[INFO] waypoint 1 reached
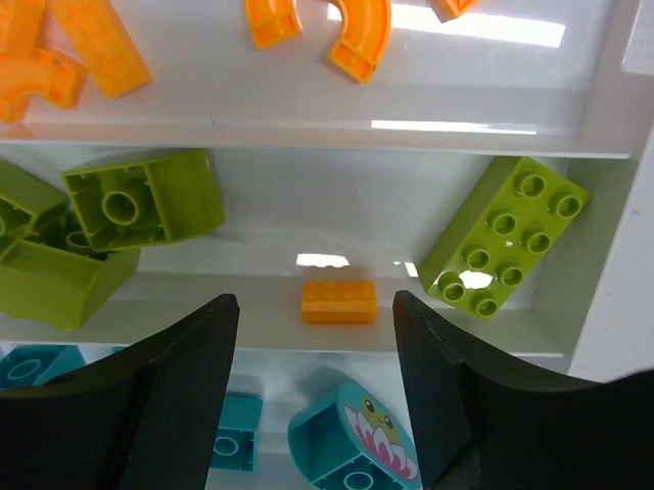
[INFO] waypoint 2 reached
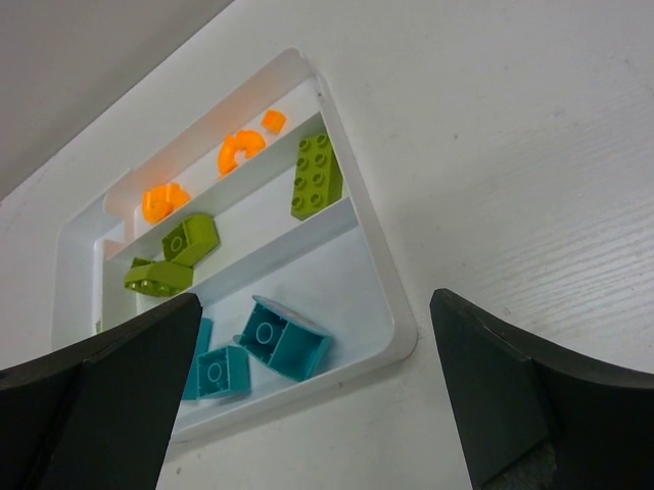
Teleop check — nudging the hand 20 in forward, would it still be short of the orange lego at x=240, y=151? no
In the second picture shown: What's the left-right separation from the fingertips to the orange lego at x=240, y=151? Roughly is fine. left by 3 in
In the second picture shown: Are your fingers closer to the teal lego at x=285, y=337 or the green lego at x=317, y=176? the teal lego
